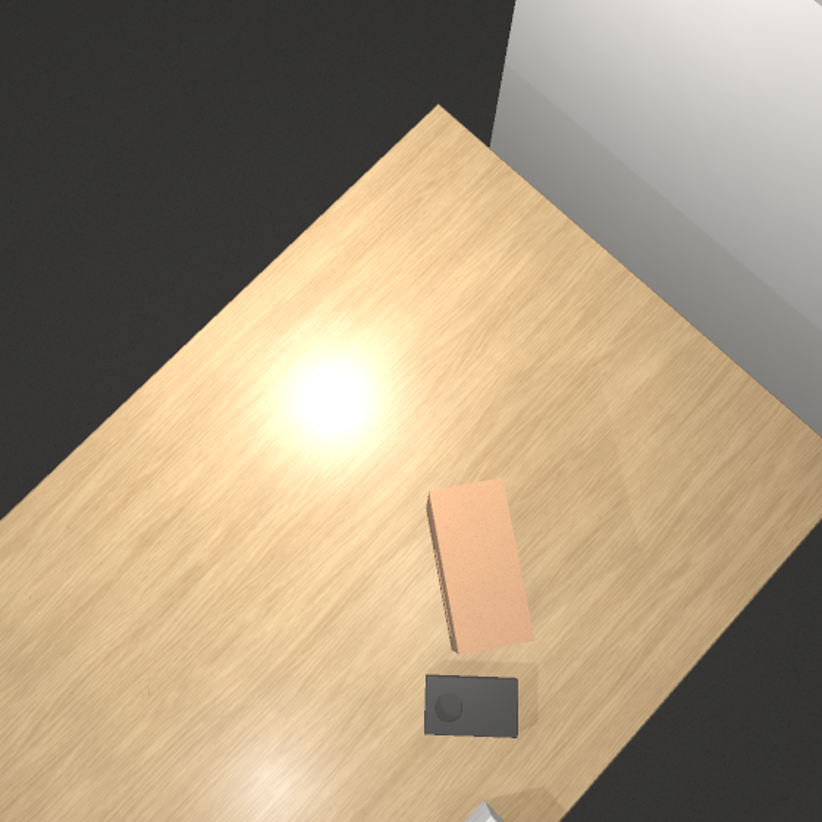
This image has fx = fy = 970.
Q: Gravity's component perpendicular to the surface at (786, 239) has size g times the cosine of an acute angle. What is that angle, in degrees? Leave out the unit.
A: 90
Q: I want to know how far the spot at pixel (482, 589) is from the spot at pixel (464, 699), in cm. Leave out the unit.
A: 15
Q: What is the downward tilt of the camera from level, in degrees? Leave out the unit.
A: 78
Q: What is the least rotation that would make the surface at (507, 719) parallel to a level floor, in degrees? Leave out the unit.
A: 0
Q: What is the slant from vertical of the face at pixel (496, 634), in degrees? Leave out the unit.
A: 90
